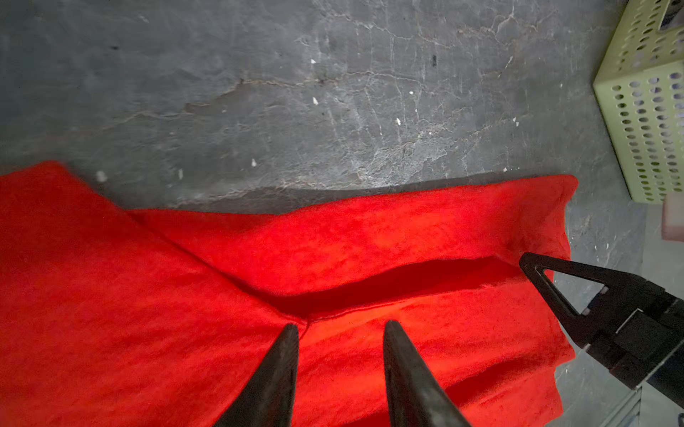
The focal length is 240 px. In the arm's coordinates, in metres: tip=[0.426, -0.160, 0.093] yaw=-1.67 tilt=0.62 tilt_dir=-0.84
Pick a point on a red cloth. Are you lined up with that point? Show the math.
Red cloth: at (148, 303)
Where the gripper would land if lowered straight down: (291, 283)
Offset right in the picture ≈ -0.077 m
Offset up in the picture ≈ 0.001 m
Picture right, in the arm's axes = (cos(yaw), sin(yaw)) = (cos(-1.67), sin(-1.67)) = (-0.099, -0.995)
Picture up, in the arm's axes = (-sin(yaw), cos(yaw)) = (0.995, -0.099)
Move = offset right × picture right + offset up × picture up = -0.077 × (-0.099, -0.995) + 0.001 × (0.995, -0.099) = (0.009, 0.077) m
Goal = tip + move = (0.426, -0.160) + (0.009, 0.077) = (0.435, -0.083) m
Length of the move = √(0.009² + 0.077²) = 0.078 m
Lined up (within 0.02 m)? 0.078 ≥ 0.02, so no
